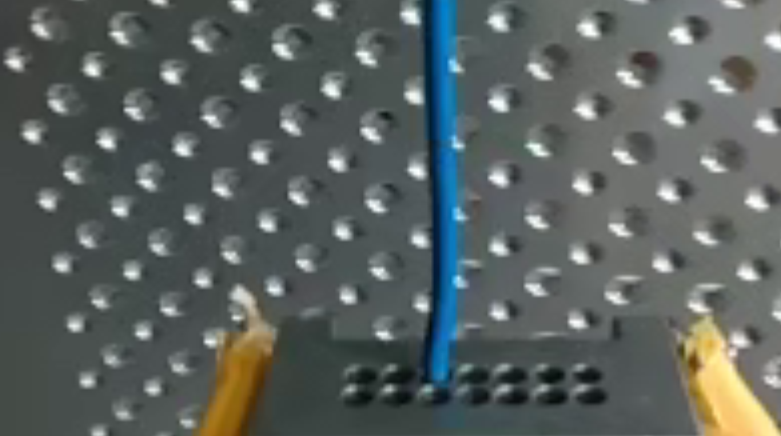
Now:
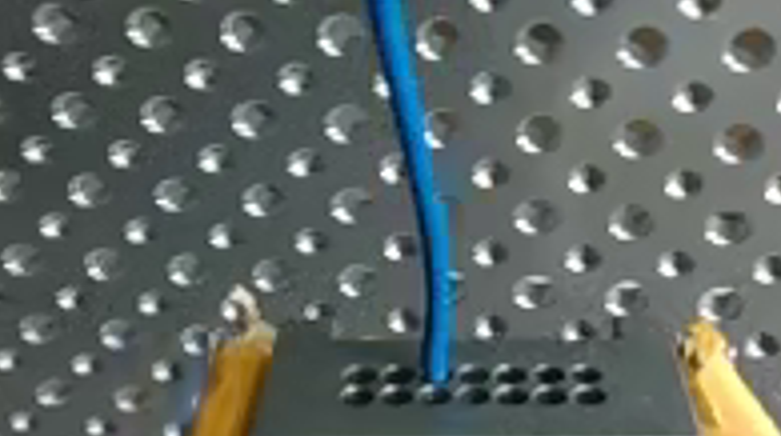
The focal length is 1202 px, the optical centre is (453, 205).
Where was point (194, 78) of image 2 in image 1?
[327, 87]
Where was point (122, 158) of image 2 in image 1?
[258, 155]
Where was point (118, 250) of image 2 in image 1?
[251, 237]
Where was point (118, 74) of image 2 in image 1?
[260, 81]
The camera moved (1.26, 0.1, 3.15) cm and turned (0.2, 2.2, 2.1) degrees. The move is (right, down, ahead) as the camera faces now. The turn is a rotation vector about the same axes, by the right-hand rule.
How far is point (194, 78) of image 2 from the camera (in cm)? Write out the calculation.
Same point in image 1: (327, 87)
Lens distortion: small
Without the rotation = (327, 87) rotated by (-0.2, -2.2, -2.1) degrees = (276, 96)
Disparity in x = 276 − 194 = 82 px
Pixels from centre = 276 − 453 = -177 px
Depth = (focal length × move right − pixels from centre × move ahead) ÷ disparity = (1202 × 1.26 − (-177) × 3.15) ÷ 82 = (1514.52 − (-557.55)) ÷ 82 = 2072.07 ÷ 82 = 25.3 cm
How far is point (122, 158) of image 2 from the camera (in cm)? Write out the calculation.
Same point in image 1: (258, 155)
Lens distortion: small
Without the rotation = (258, 155) rotated by (-0.2, -2.2, -2.1) degrees = (209, 167)
Disparity in x = 209 − 122 = 87 px
Pixels from centre = 209 − 453 = -244 px
Depth = (focal length × move right − pixels from centre × move ahead) ÷ disparity = (1202 × 1.26 − (-244) × 3.15) ÷ 87 = (1514.52 − (-768.6)) ÷ 87 = 2283.12 ÷ 87 = 26.2 cm
